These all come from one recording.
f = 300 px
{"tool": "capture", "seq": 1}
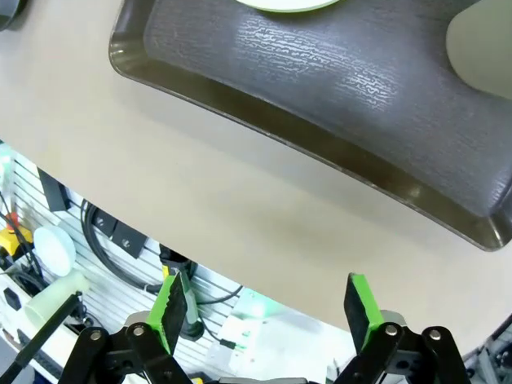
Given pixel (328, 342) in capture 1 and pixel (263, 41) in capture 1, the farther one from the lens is pixel (328, 342) in capture 1.
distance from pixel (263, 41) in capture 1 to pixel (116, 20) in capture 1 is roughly 13 centimetres
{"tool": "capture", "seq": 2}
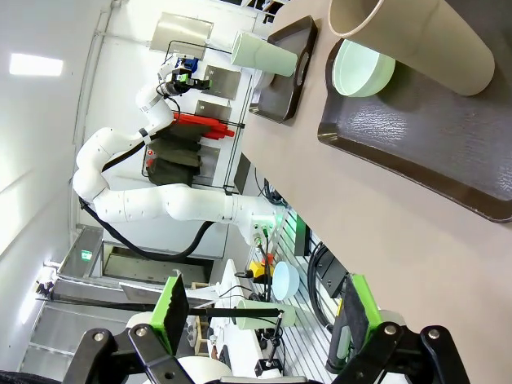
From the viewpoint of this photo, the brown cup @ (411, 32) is 17 centimetres away.
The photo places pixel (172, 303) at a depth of 11 centimetres.
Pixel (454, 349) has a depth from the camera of 7 centimetres.
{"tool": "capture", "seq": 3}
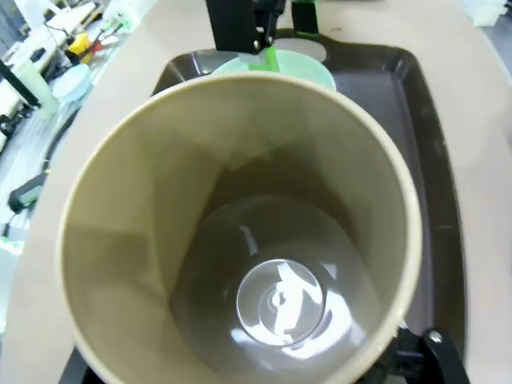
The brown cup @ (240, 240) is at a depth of 16 centimetres.
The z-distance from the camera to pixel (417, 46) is 30 centimetres.
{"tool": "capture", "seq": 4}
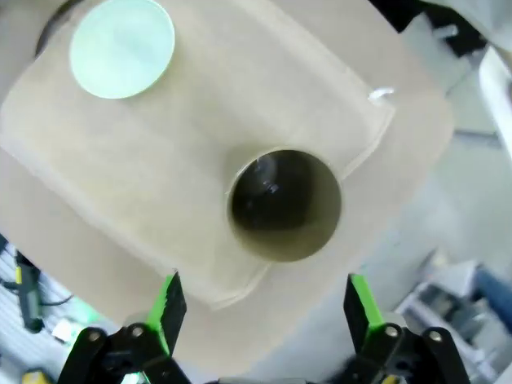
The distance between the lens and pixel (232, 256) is 37 centimetres.
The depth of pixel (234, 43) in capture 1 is 21 centimetres.
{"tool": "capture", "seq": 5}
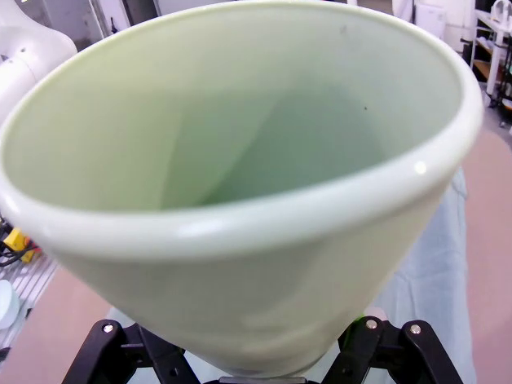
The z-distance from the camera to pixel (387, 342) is 8 centimetres.
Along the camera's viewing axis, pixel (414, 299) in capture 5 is 22 centimetres out.
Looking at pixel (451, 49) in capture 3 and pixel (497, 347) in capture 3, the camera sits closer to pixel (497, 347) in capture 3.
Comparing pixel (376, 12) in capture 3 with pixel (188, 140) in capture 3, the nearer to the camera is pixel (188, 140) in capture 3.
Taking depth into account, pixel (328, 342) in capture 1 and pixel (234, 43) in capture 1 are 48 centimetres apart.
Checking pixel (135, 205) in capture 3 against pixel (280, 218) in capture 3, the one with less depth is pixel (135, 205) in capture 3.
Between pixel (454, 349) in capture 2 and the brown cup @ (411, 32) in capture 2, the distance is 20 centimetres.
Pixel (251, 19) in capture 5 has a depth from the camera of 10 centimetres.
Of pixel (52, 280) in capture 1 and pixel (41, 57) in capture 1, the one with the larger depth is pixel (52, 280) in capture 1.
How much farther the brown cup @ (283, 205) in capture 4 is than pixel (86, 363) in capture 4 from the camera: 29 centimetres.
